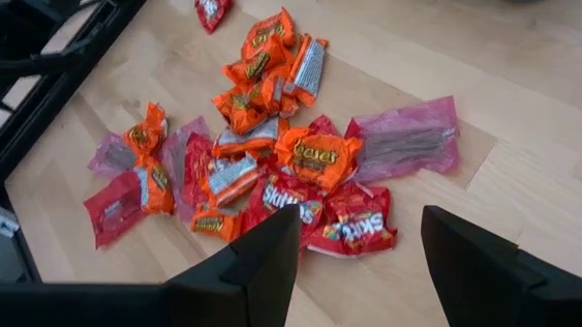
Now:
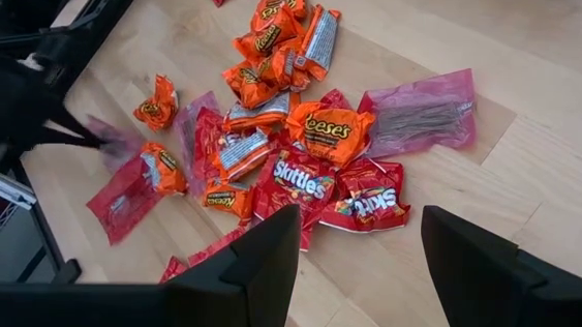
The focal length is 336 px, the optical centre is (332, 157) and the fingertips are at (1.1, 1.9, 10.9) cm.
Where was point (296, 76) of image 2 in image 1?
[284, 102]
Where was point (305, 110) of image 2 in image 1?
[293, 136]
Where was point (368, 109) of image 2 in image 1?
[355, 134]
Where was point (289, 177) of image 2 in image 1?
[278, 202]
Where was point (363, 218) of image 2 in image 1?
[351, 243]
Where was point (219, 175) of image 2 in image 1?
[208, 200]
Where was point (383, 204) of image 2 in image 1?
[370, 228]
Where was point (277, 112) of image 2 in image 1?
[266, 137]
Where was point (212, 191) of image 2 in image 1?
[200, 216]
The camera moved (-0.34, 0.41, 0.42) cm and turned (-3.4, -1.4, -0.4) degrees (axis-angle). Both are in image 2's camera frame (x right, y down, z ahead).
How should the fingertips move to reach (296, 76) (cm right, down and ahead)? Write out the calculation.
In image 1: (284, 102)
Lens distortion: small
Corrected for the turn = (284, 102) rotated by (3.4, 1.4, 0.4) degrees = (292, 81)
Parallax in y = 81 - 76 = 5 px, too small to triangulate
Depth ~ 31.7 cm
Right of the camera = (x - centre x) * depth / focal length = (296 - 332) * 31.7 / 336 = -3.4 cm
Down from the camera = (y - centre y) * depth / focal length = (76 - 157) * 31.7 / 336 = -7.6 cm
From the fingertips = (right, down, depth) - fingertips = (-3.4, -7.6, 31.7) - (1.1, 1.9, 10.9) = (-4.5, -9.5, 20.8) cm
Would the fingertips close on that exact spot? no
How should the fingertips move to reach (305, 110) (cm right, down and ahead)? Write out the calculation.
In image 1: (293, 136)
Lens distortion: small
Corrected for the turn = (293, 136) rotated by (3.4, 1.4, 0.4) degrees = (301, 116)
Parallax in y = 116 - 110 = 6 px, too small to triangulate
Depth ~ 28.9 cm
Right of the camera = (x - centre x) * depth / focal length = (305 - 332) * 28.9 / 336 = -2.3 cm
Down from the camera = (y - centre y) * depth / focal length = (110 - 157) * 28.9 / 336 = -4.0 cm
From the fingertips = (right, down, depth) - fingertips = (-2.3, -4.0, 28.9) - (1.1, 1.9, 10.9) = (-3.4, -5.9, 18.0) cm
Would the fingertips close on that exact spot? no
